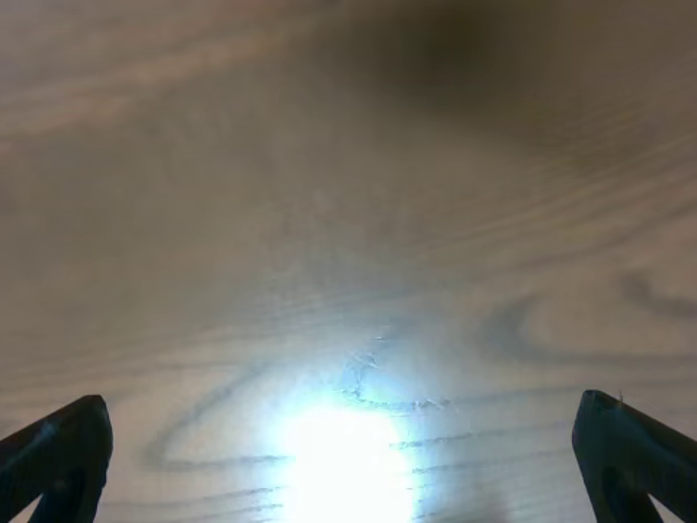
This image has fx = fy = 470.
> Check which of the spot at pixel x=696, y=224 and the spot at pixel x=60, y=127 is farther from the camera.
The spot at pixel x=60, y=127.
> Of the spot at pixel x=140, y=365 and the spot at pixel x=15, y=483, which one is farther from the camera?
The spot at pixel x=140, y=365.
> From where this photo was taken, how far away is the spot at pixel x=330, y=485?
0.289 meters.
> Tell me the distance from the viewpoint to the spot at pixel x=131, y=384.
0.304 meters.
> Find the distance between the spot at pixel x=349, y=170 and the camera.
0.277 meters.
